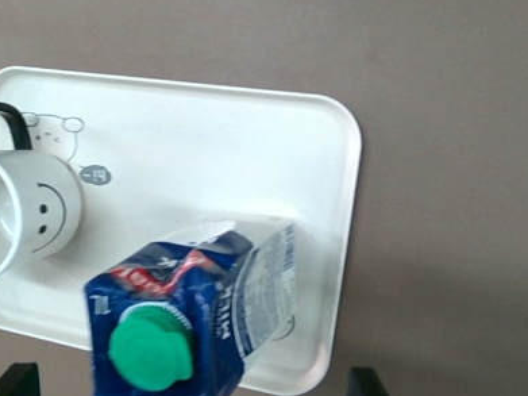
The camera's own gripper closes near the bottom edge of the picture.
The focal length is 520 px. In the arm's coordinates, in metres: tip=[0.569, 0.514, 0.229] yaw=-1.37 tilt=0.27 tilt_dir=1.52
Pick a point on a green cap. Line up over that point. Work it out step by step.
Green cap: at (150, 350)
Spot straight below the gripper: (296, 256)
Gap right in the picture: about -0.029 m
Gap up in the picture: about -0.003 m
Picture right, in the arm's axes = (cos(yaw), sin(yaw)) = (cos(-1.37), sin(-1.37)) = (0.199, -0.980)
Picture up, in the arm's axes = (-sin(yaw), cos(yaw)) = (0.980, 0.199)
Move = gap right * picture right + gap up * picture up = -0.029 * (0.199, -0.980) + (-0.003) * (0.980, 0.199) = (-0.009, 0.028) m
Target = tip + move = (0.569, 0.514) + (-0.009, 0.028) = (0.560, 0.542) m
Length of the move = sqrt((-0.009)^2 + 0.028^2) = 0.029 m
Lined up before moving (within 0.02 m)? 0.029 >= 0.02, so no
